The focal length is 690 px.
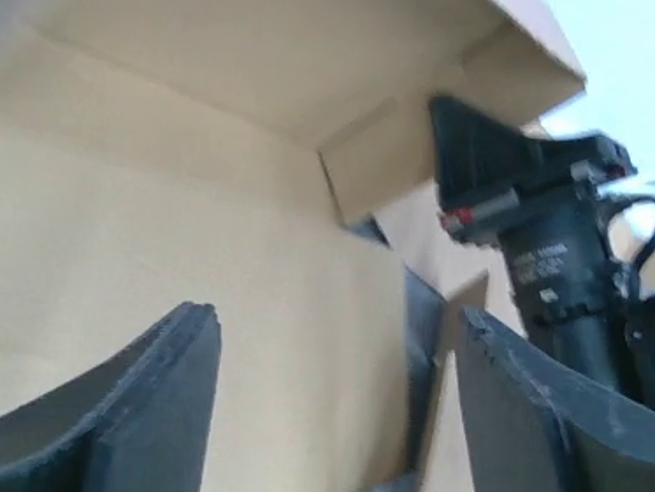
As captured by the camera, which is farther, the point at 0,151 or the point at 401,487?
the point at 401,487

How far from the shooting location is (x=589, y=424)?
8.2 centimetres

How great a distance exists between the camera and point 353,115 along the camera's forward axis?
449 millimetres

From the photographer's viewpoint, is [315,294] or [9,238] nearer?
[9,238]

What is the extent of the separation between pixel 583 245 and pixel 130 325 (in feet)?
0.78

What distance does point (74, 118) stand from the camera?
0.36 metres

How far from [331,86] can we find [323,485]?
9.57 inches

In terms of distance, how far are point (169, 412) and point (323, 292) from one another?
13.52 inches

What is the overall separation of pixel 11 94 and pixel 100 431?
306mm

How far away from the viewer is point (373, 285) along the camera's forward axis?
1.593 ft

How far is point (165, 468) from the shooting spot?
0.11 m

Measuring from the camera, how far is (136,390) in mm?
97

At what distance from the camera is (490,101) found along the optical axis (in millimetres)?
399

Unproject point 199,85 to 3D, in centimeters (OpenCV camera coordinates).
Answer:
(-7.5, -9.5, 40.9)

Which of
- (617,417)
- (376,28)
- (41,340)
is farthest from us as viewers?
(376,28)

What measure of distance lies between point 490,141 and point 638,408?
31.0 cm

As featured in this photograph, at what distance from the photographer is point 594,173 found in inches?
13.40

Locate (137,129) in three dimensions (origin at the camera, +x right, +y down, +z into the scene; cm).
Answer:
(-10.5, -6.5, 38.7)

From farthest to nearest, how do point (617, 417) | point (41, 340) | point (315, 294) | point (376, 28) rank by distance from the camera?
point (315, 294), point (376, 28), point (41, 340), point (617, 417)

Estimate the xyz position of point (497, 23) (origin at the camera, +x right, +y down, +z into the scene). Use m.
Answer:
(0.095, -0.124, 0.379)

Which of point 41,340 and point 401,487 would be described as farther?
point 401,487

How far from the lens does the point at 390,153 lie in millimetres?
449

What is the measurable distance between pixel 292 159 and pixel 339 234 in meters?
0.06
